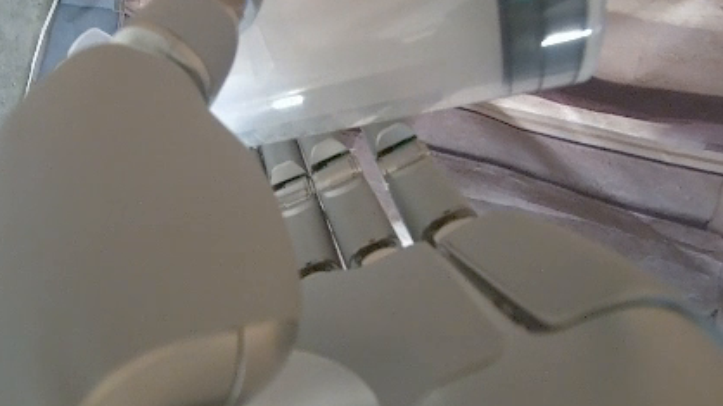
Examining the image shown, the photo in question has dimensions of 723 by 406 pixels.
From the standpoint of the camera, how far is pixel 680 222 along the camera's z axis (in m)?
0.463

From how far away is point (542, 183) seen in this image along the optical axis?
46.6 centimetres

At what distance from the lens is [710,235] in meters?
0.461

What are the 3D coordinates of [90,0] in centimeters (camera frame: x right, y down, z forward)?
(-53.2, -36.8, 66.1)

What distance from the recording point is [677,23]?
0.441 metres

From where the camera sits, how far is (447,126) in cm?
47.3

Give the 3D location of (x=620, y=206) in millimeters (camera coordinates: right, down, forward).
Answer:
(261, 2, 467)

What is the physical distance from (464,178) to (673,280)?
0.211 meters

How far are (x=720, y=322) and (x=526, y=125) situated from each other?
0.796 ft

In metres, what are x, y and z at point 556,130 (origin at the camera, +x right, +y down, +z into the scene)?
(0.203, -0.074, 0.467)

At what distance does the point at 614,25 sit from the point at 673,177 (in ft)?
0.504

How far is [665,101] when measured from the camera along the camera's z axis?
1.497 feet

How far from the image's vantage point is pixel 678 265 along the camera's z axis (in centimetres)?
45.8

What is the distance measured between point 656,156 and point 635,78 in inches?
3.00

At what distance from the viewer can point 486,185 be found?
18.24 inches

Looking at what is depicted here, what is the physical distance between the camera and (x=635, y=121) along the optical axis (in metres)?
0.460

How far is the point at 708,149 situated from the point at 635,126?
2.50 inches
